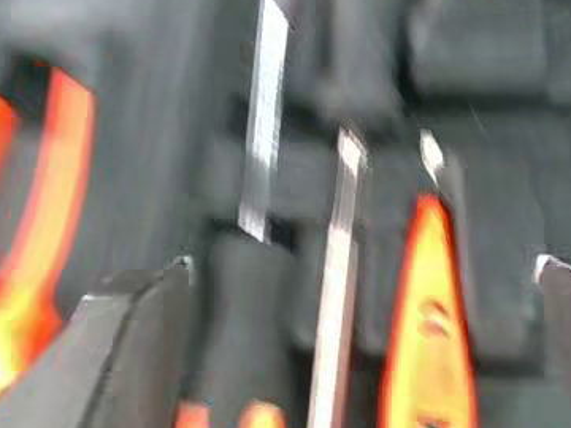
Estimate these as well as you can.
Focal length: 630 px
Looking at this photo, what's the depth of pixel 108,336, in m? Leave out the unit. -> 0.097
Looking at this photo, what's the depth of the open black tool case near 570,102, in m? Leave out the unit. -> 0.165
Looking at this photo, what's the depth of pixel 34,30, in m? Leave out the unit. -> 0.195
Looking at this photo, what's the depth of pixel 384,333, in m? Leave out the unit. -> 0.142
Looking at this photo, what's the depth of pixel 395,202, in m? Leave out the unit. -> 0.151
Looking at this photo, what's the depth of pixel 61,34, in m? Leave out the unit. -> 0.192
